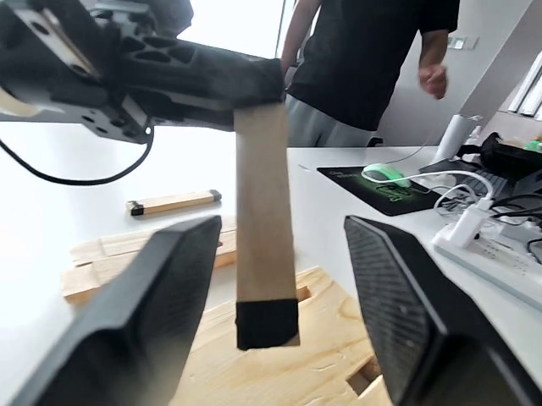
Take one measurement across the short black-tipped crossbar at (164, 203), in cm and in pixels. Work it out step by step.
Real size ≈ 13.3 cm
Opposite edges: (128, 209), (221, 196)
Size in pixels = √((221 - 128)² + (209 - 196)²) = 94 px
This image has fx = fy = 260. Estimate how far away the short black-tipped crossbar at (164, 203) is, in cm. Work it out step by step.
Distance from the camera = focal length × real size / size in pixels = 260 × 13.3 / 94 = 36.8 cm
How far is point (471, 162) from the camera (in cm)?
103.6
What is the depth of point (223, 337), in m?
0.194
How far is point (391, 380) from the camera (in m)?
0.070
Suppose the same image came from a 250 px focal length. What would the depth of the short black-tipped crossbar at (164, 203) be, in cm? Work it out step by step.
Distance from the camera = focal length × real size / size in pixels = 250 × 13.3 / 94 = 35.4 cm
